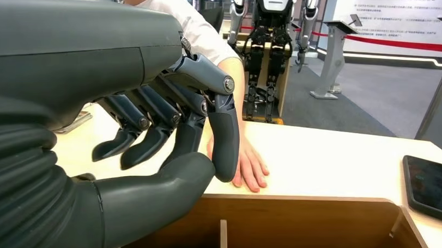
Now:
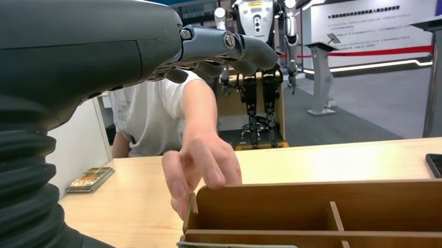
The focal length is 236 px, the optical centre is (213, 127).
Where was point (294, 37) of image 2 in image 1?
[313, 10]
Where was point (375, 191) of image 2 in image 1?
moved
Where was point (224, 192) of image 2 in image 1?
moved
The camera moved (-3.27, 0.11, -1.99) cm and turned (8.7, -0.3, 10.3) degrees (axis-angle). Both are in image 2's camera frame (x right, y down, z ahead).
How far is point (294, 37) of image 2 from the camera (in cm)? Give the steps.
In image 1: (313, 10)
Lens distortion: small
Without the rotation = (313, 10) rotated by (-8.7, 0.3, -10.3) degrees = (290, 37)
Disparity in x = 290 - 294 = -4 px, too small to triangulate
Depth ~ 188.4 cm
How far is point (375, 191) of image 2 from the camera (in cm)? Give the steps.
In image 1: it moved, so can't triangulate
Depth ~ 15.0 cm
